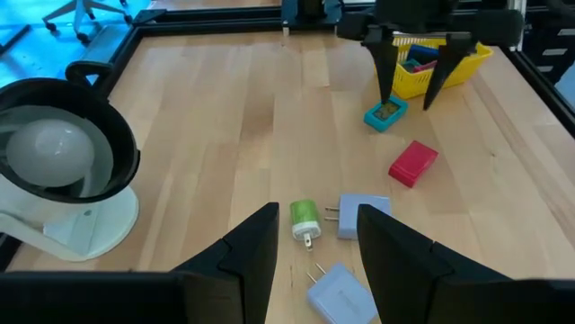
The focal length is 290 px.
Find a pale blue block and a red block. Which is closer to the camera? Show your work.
Pale blue block: pixel (350, 199), depth: about 32.5 cm
Red block: pixel (416, 158), depth: about 36.9 cm
Depths: 32.5 < 36.9
Answer: pale blue block
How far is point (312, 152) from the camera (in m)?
0.404
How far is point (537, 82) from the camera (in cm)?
47.2
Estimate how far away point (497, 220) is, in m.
0.330
